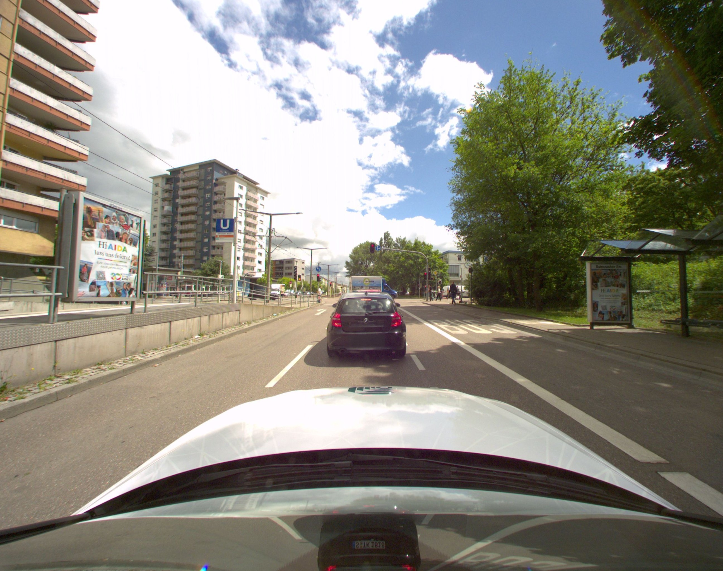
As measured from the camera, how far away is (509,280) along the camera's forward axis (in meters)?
20.9

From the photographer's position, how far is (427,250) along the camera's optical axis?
56.1 meters

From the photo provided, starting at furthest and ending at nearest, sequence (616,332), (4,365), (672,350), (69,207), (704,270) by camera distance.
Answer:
(704,270) > (616,332) > (672,350) > (69,207) > (4,365)

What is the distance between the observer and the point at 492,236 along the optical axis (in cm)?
1421

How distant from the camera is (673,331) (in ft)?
25.7

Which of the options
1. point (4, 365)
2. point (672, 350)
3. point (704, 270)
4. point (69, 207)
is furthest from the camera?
point (704, 270)

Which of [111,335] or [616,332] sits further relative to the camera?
[616,332]

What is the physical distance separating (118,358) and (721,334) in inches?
625

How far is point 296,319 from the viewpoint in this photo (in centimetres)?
1323

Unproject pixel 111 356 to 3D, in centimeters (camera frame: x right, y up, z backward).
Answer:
(-484, -136, -514)

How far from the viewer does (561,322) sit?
1037cm

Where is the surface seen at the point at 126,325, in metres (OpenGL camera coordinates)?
(-4.85, -0.83, -5.47)

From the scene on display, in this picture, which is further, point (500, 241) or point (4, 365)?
point (500, 241)

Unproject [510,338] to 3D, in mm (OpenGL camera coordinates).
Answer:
(4207, -1570, -7890)

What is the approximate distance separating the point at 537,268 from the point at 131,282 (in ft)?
57.9

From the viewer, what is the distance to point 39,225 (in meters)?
22.1

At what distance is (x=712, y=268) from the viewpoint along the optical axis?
12.3 metres

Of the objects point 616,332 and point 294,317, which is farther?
point 294,317

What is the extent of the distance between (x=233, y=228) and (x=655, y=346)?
1271 cm

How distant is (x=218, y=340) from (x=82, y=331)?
333 centimetres

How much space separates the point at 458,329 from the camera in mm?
9713

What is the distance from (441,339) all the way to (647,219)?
28.3 meters

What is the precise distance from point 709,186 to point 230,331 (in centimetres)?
1547
